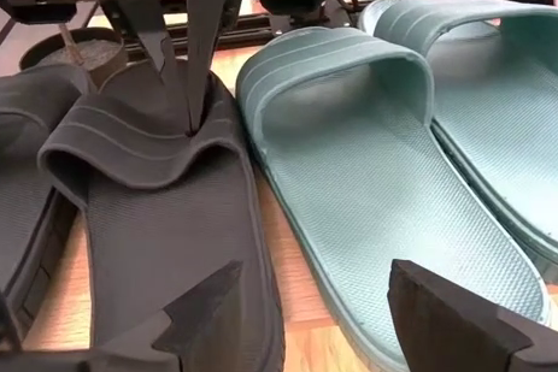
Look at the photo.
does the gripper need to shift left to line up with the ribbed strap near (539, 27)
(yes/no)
No
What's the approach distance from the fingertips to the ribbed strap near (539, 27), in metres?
~0.165 m
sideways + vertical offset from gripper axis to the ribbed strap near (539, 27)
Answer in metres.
0.146 m to the right, 0.080 m up
